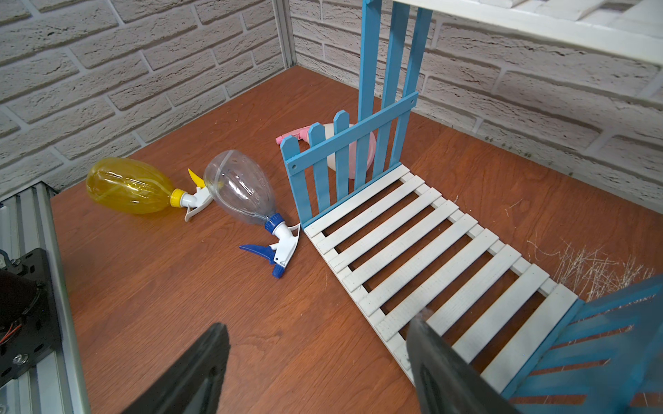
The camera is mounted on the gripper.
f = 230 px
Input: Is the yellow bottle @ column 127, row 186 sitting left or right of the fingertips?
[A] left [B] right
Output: [A]
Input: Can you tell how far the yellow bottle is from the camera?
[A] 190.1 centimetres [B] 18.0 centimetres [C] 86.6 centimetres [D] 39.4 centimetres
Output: [D]
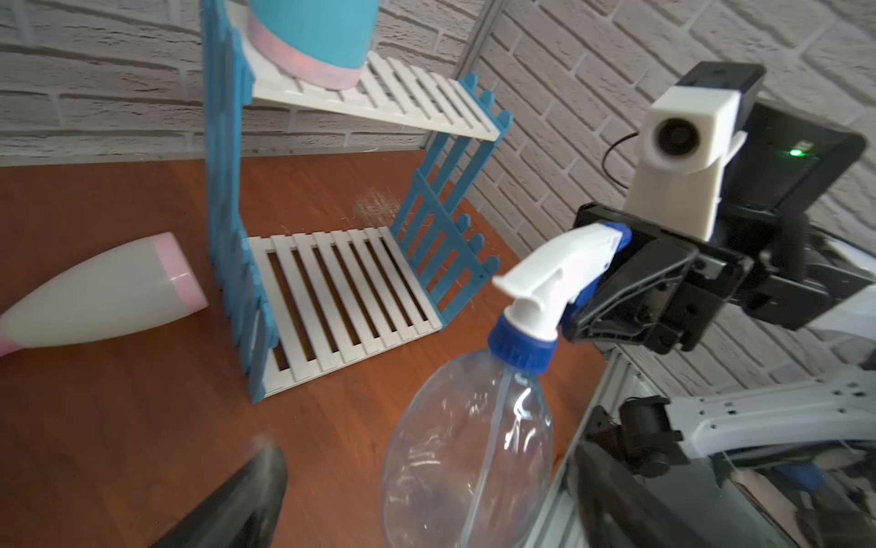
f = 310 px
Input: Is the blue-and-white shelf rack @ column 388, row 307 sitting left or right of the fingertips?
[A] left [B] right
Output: [A]
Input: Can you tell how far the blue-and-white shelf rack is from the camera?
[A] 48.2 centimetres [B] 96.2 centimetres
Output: [A]
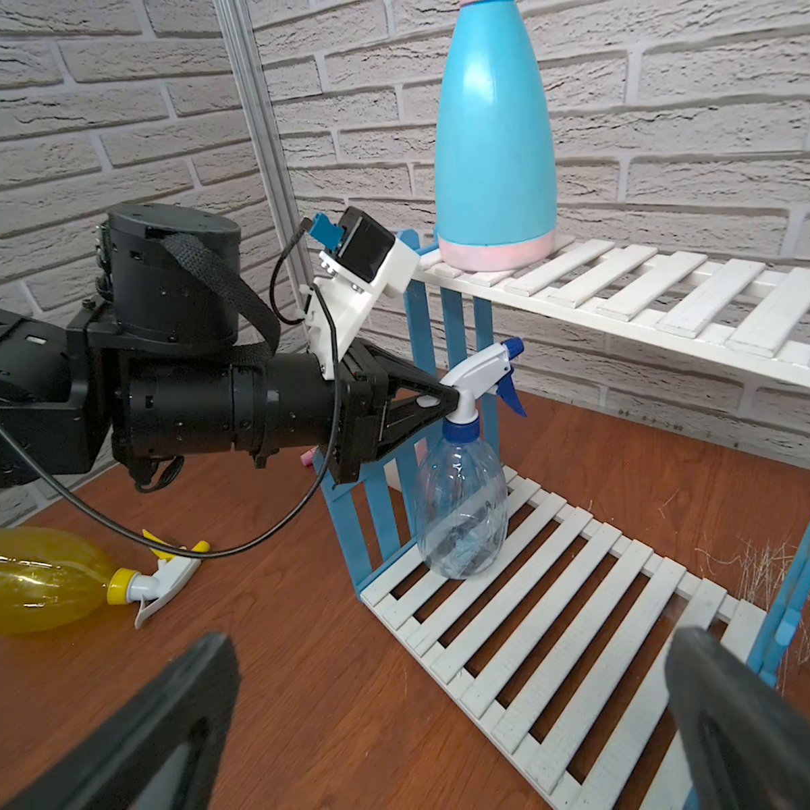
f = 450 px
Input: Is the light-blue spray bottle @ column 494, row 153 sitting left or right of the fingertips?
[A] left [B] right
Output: [B]
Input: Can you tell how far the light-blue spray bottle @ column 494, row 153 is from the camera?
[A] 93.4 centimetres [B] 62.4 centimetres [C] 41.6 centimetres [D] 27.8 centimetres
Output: [D]
